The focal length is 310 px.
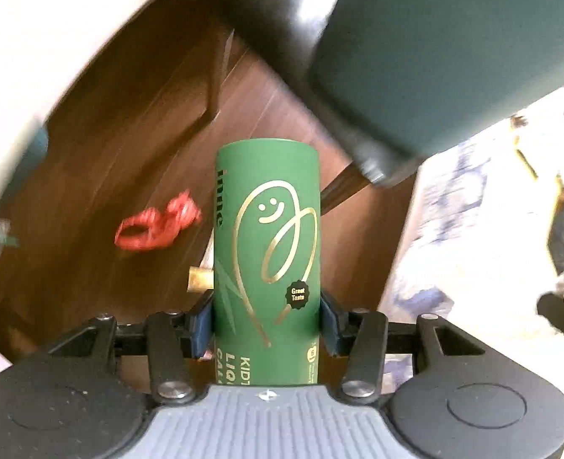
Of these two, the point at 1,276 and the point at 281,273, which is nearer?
the point at 281,273

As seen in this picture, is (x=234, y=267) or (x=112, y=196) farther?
(x=112, y=196)

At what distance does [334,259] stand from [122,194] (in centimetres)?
55.5

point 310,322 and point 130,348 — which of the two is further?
point 310,322

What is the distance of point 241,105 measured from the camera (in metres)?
0.802

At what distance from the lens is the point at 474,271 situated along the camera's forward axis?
42.0 centimetres

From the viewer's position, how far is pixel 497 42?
0.161 m

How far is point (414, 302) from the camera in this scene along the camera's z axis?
51.0 cm

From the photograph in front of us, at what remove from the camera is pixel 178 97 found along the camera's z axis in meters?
0.768

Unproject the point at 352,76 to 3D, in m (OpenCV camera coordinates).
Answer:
(0.075, -0.158, 0.296)

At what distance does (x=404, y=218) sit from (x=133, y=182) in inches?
28.89

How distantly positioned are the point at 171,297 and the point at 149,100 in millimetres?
524

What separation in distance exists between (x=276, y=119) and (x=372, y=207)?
1.157ft

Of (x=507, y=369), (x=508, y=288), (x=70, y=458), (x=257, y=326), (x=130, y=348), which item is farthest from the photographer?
(x=508, y=288)

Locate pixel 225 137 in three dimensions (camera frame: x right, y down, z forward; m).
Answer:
(-0.144, -0.235, 0.778)

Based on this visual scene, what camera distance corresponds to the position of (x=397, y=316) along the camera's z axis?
543 millimetres

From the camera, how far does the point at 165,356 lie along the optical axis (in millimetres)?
73

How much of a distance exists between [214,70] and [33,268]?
670 mm

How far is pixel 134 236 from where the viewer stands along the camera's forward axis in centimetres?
70.6

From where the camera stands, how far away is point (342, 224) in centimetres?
81.3

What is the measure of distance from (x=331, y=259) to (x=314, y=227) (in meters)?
0.683

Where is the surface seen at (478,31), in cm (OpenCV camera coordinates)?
(14.8, -14.3, 16.4)

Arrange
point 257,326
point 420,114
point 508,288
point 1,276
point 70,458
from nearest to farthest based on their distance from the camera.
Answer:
1. point 70,458
2. point 257,326
3. point 420,114
4. point 508,288
5. point 1,276
